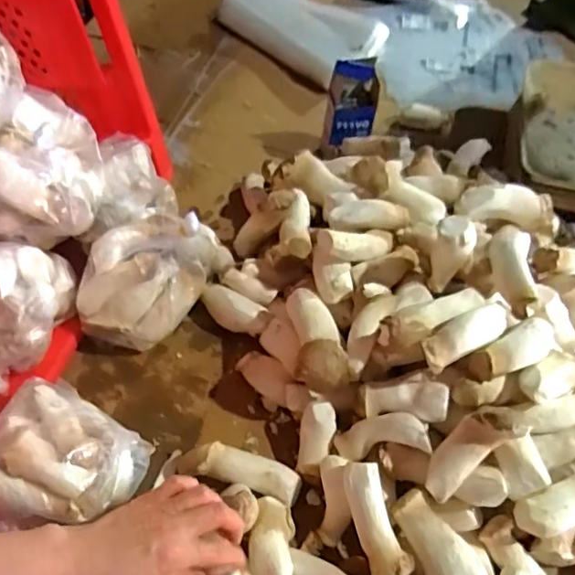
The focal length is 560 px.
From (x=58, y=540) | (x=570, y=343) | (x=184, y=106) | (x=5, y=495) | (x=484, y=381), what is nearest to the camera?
(x=58, y=540)

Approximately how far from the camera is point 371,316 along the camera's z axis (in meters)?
0.577

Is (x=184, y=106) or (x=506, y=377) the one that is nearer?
(x=506, y=377)

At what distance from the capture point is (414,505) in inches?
19.60

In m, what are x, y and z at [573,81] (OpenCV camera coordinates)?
(0.418, -0.284, 0.953)

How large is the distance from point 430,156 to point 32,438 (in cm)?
57.9

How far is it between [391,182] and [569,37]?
0.797 m

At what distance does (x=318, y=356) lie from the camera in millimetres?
552

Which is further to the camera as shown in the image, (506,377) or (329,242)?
(329,242)

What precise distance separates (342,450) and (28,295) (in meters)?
0.357

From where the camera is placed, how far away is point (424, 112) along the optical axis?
3.274ft

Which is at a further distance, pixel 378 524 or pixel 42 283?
pixel 42 283

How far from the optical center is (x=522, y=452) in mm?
502

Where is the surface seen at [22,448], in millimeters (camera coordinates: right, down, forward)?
(-240, 146, 475)

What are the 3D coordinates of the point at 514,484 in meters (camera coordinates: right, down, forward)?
(0.205, 0.181, 0.500)

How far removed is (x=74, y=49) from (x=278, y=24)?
544 millimetres

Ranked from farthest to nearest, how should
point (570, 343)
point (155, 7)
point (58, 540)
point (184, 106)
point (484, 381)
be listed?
point (155, 7) → point (184, 106) → point (570, 343) → point (484, 381) → point (58, 540)

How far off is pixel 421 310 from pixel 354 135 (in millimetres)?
407

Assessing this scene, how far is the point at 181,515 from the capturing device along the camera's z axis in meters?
0.423

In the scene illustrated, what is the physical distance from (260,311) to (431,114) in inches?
19.88

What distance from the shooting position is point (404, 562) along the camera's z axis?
45.8cm

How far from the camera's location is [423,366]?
0.590m

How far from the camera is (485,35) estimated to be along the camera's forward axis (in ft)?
3.965
